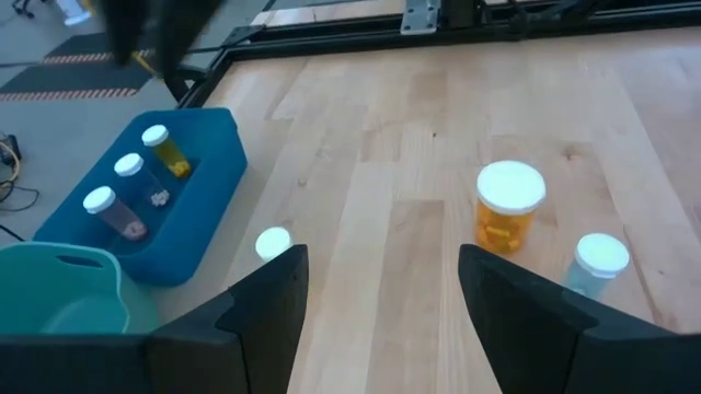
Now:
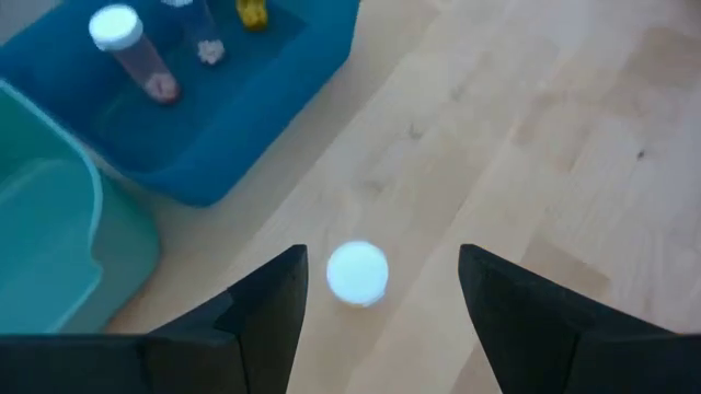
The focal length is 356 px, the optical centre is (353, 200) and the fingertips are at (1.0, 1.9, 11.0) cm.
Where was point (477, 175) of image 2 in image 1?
[347, 186]
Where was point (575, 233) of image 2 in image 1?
[415, 188]
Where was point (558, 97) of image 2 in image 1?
[377, 129]
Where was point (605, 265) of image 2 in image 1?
[439, 195]
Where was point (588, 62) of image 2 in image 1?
[387, 105]
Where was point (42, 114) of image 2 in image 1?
[70, 245]
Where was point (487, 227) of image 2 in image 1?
[364, 209]
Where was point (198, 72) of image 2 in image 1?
[156, 214]
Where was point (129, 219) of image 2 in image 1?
[139, 295]
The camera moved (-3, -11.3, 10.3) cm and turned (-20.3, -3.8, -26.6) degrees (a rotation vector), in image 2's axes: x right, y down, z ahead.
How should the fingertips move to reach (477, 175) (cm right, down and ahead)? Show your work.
Same point in image 1: (347, 186)
Lens distortion: small
Without the rotation = (347, 186) rotated by (20.3, 3.8, 26.6) degrees = (409, 61)
Shift in y = 61 - 175 = -114 px
Pixels from centre = 61 - 200 = -139 px
Depth = (focal length * move down - pixels from centre * move ahead) / shift = (356 * (-11.3) - (-139) * 10.3) / (-114) = (-4022.8 - (-1431.7)) / (-114) = -2591.1 / (-114) = 22.7 cm
Right of the camera = (x - centre x) * depth / focal length = (477 - 353) * 22.7 / 356 = 7.9 cm
Down from the camera = (y - centre y) * depth / focal length = (175 - 200) * 22.7 / 356 = -1.6 cm
From the fingertips = (right, down, depth) - fingertips = (7.9, -1.6, 22.7) - (1.0, 1.9, 11.0) = (6.9, -3.5, 11.7) cm
Is that point where the fingertips would close? no
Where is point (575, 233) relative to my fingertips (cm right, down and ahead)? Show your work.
Same point in image 1: (415, 188)
Lens distortion: small
Without the rotation = (415, 188) rotated by (20.3, 3.8, 26.6) degrees = (473, 97)
Shift in y = 97 - 233 = -136 px
Pixels from centre = 97 - 200 = -103 px
Depth = (focal length * move down - pixels from centre * move ahead) / shift = (356 * (-11.3) - (-103) * 10.3) / (-136) = (-4022.8 - (-1060.9)) / (-136) = -2961.9 / (-136) = 21.8 cm
Right of the camera: about 13.8 cm
Down from the camera: about 2.1 cm
From the fingertips = (right, down, depth) - fingertips = (13.8, 2.1, 21.8) - (1.0, 1.9, 11.0) = (12.8, 0.2, 10.8) cm
Is that point where the fingertips would close? no
